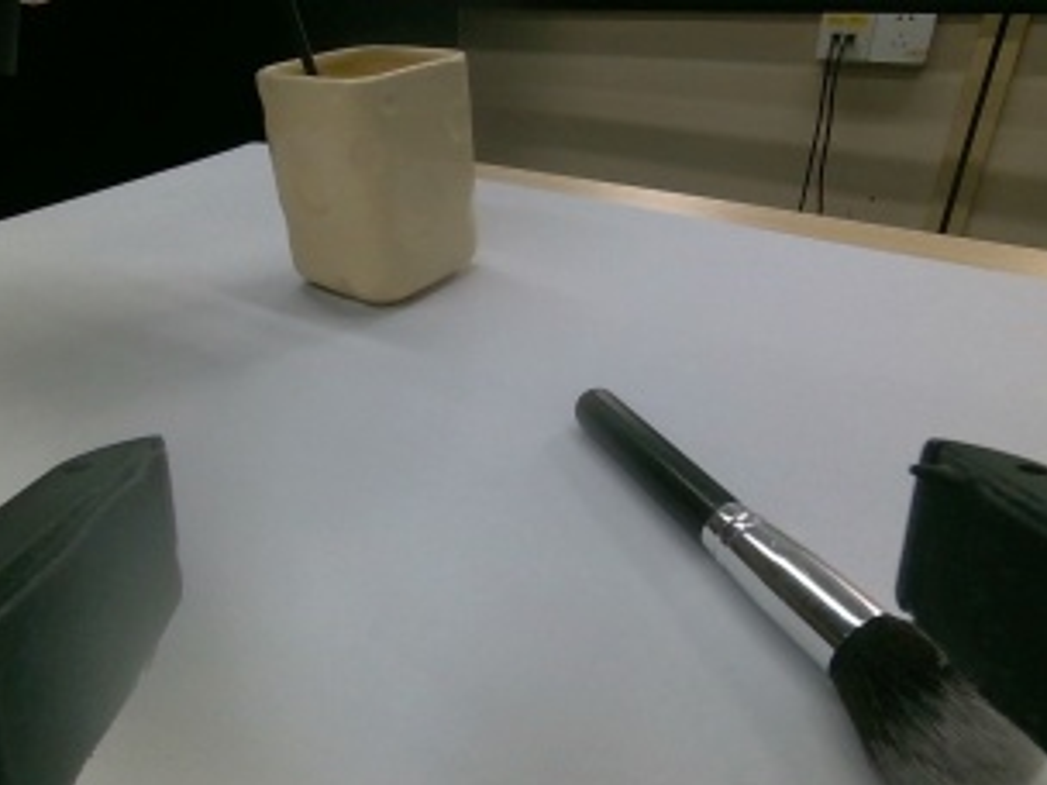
**Question:** Could you tell me the width of the silver ferrule at (x=804, y=593)? Give it in inches.
**Answer:** 0.7 inches.

**Question:** How big is the silver ferrule at (x=804, y=593) along its longest side?
[A] 0.8 inches [B] 1.9 inches [C] 1.2 inches
**Answer:** B

